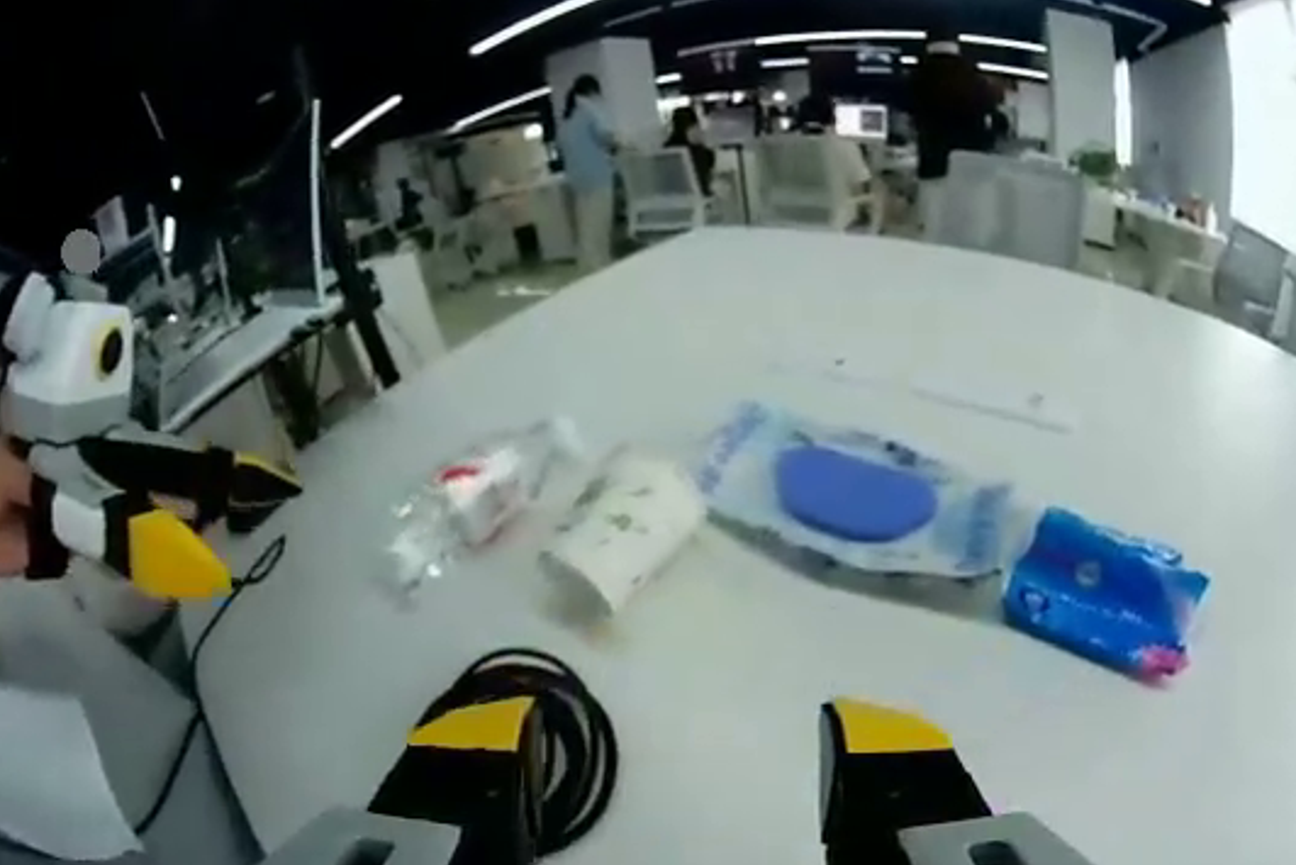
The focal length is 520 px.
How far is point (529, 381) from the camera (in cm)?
54.6
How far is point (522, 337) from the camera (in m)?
0.665
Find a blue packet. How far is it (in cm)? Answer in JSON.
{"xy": [1104, 593], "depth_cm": 21.0}
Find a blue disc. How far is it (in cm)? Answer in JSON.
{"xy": [844, 495], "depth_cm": 31.1}
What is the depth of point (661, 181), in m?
2.659
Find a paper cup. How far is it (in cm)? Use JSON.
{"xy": [637, 512], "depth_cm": 27.2}
